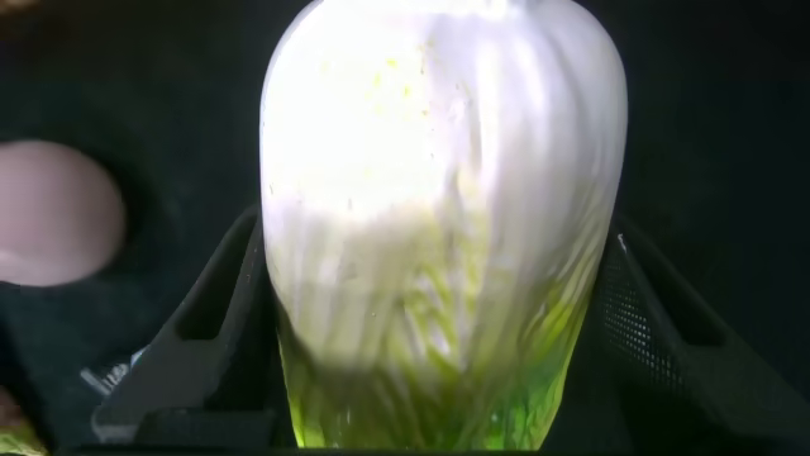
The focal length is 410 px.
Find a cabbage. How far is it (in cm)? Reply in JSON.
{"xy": [442, 217], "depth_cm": 7.5}
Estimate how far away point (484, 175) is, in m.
0.07
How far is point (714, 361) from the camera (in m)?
0.07
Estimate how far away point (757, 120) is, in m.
0.17
